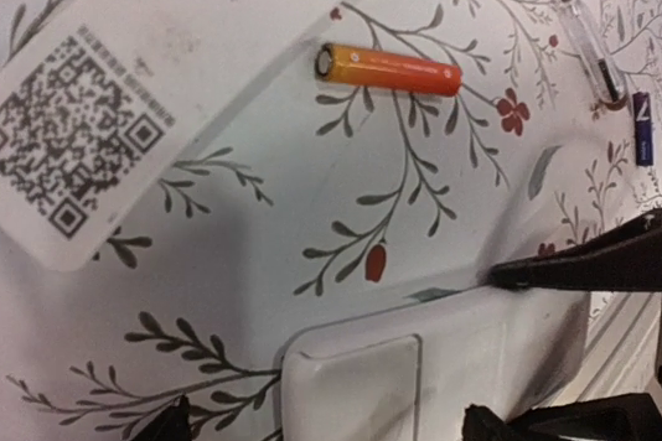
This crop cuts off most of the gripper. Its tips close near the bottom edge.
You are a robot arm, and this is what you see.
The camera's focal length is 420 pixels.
the purple battery @ (644, 125) separation from fingertips: 9.1in.
